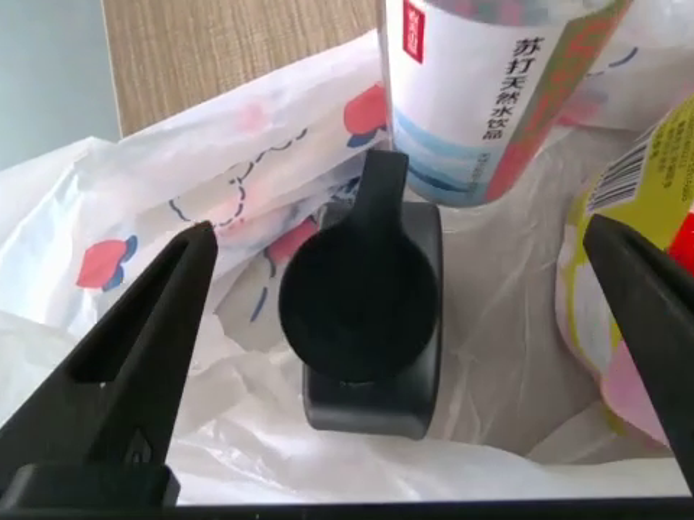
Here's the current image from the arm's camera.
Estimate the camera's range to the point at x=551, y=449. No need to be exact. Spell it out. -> twenty centimetres
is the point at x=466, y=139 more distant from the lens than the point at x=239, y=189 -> nope
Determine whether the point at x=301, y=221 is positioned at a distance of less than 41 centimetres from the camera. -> yep
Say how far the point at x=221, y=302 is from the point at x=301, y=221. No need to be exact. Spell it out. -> five centimetres
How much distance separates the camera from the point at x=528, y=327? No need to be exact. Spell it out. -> twenty-one centimetres
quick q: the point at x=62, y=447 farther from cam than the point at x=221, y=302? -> nope
